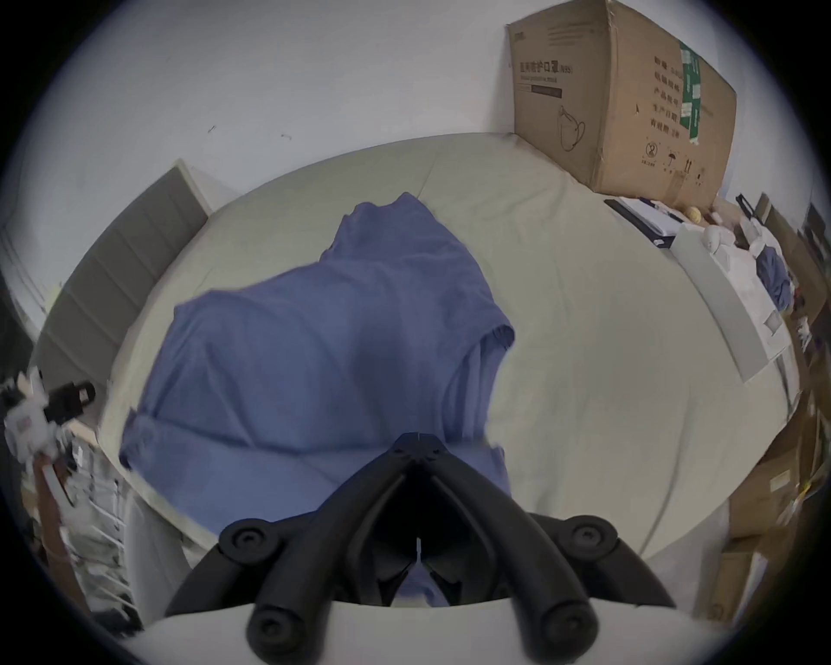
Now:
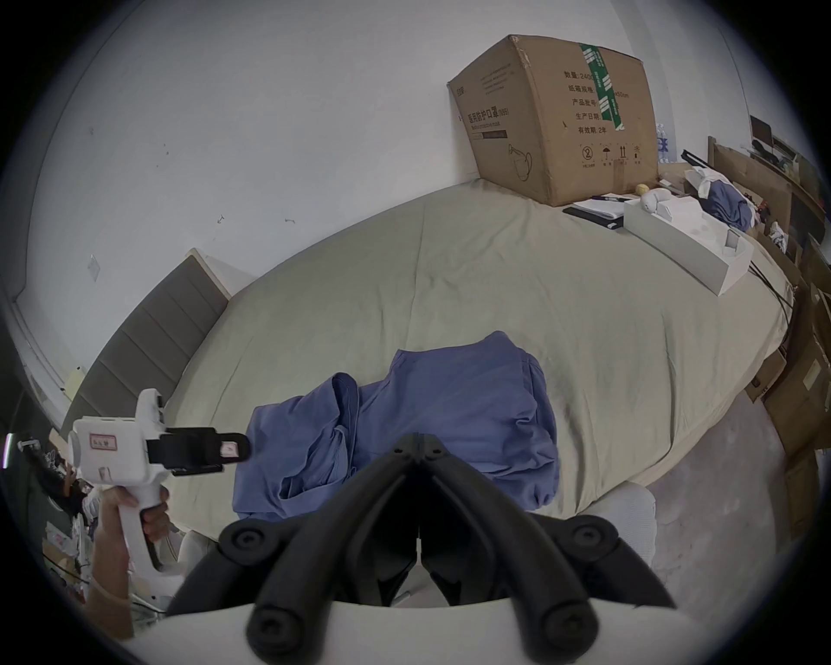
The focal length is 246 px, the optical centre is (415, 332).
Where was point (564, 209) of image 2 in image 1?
[606, 200]
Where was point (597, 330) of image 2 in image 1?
[613, 388]
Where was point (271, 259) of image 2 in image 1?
[259, 176]
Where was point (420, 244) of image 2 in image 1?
[421, 190]
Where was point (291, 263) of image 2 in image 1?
[279, 183]
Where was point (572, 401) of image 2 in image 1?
[551, 483]
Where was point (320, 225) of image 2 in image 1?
[320, 146]
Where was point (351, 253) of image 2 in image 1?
[341, 183]
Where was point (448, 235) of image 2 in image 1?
[458, 187]
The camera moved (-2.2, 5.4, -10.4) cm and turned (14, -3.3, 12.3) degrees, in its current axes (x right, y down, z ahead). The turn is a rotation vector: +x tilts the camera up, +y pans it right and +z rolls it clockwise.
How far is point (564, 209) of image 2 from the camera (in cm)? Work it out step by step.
In image 1: (606, 200)
Lens distortion: too large to triangulate
Estimated depth ~ 51.4 cm
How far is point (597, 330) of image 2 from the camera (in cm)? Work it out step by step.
In image 1: (613, 388)
Lens distortion: too large to triangulate
Estimated depth ~ 26.2 cm
